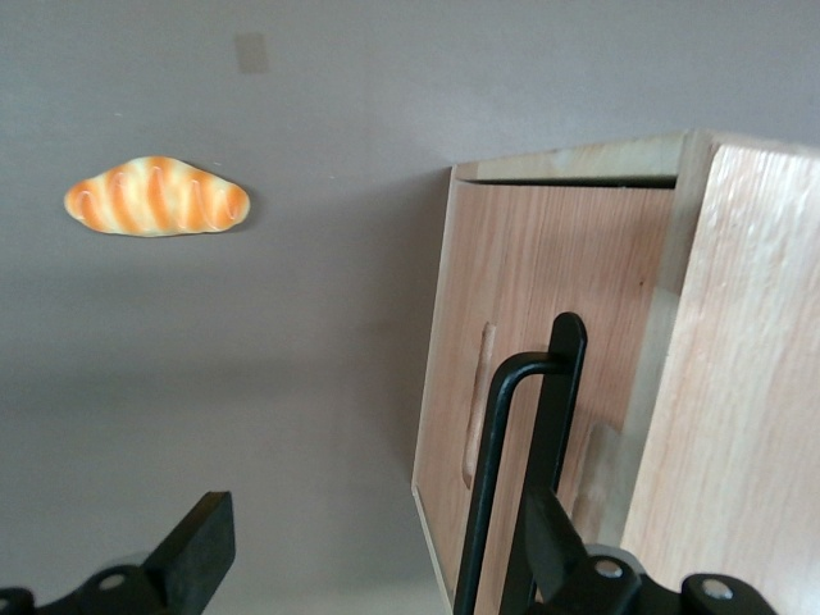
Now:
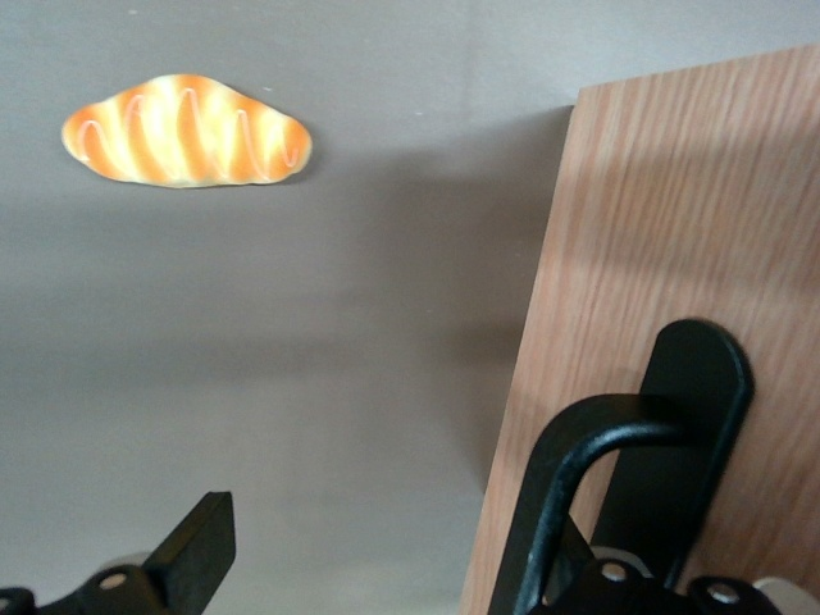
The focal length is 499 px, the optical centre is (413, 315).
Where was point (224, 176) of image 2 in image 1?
[183, 227]
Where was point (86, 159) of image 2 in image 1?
[81, 218]
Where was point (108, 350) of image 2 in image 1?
[95, 363]
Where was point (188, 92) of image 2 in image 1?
[156, 169]
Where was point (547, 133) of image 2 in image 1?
[433, 188]
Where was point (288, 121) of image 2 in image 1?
[231, 186]
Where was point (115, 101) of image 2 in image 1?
[103, 177]
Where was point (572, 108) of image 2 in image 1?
[450, 170]
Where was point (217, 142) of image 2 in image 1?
[176, 203]
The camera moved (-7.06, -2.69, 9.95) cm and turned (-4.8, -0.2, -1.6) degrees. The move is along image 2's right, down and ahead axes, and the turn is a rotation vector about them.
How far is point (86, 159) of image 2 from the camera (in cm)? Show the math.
Same point in image 1: (81, 218)
Lens distortion: small
Corrected for the turn = (81, 218) rotated by (4.8, 0.2, 1.6) degrees = (80, 165)
Disparity in x = 80 - 86 = -6 px, too small to triangulate
Depth ≈ 28.2 cm
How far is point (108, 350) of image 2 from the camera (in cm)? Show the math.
Same point in image 1: (95, 363)
Lens distortion: small
Corrected for the turn = (95, 363) rotated by (4.8, 0.2, 1.6) degrees = (98, 312)
Disparity in y = 312 - 350 = -38 px
Pixels from centre = 312 - 315 = -3 px
Depth = (focal length × move down - pixels from centre × move ahead) / disparity = (499 × (-2.69) - (-3) × 9.95) / (-38) = (-1342.31 - (-29.85)) / (-38) = -1312.46 / (-38) = 34.5 cm
